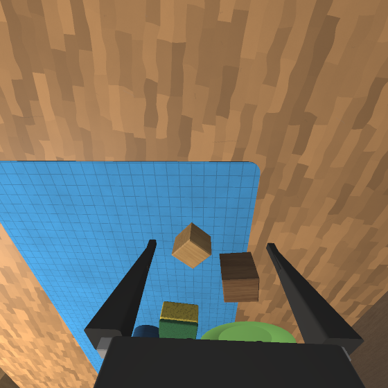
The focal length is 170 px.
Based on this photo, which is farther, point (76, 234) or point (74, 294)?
point (74, 294)

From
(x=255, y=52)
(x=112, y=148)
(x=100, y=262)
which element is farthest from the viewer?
(x=100, y=262)

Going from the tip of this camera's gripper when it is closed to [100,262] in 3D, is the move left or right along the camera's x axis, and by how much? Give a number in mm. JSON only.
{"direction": "left", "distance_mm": 167}

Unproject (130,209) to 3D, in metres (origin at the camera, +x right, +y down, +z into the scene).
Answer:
(-0.084, 0.021, 0.221)

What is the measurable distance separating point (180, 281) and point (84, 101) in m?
0.277

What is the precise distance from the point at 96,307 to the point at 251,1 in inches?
19.03

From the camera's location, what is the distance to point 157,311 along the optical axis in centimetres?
32.4

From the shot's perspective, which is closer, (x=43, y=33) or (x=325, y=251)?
(x=43, y=33)

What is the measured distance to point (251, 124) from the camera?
6.68 inches

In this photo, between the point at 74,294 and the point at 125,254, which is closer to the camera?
the point at 125,254

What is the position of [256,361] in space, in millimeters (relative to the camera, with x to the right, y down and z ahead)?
(27, 72, 72)

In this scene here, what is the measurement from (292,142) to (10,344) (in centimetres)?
76.6

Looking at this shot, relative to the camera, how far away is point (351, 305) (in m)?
0.287

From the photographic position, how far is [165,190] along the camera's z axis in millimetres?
206

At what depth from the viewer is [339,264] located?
0.247 metres

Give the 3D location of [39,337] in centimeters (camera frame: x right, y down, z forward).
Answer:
(-37.4, 34.5, 40.4)

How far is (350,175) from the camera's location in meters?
0.187

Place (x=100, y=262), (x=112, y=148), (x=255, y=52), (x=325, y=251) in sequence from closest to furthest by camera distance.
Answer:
(x=255, y=52) → (x=112, y=148) → (x=325, y=251) → (x=100, y=262)

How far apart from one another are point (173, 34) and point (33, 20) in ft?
0.397

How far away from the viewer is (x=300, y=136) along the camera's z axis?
6.77 inches

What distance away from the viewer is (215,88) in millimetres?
158

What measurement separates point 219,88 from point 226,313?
1.183ft

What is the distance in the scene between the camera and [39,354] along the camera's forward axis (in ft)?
1.473

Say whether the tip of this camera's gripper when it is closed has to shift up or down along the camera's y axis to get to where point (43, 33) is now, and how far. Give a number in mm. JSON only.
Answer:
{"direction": "up", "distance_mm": 189}

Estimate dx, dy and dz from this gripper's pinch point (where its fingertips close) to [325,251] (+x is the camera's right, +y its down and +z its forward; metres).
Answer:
(0.169, 0.033, 0.074)

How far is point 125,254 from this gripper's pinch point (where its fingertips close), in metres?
0.161

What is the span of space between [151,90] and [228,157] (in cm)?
10.3
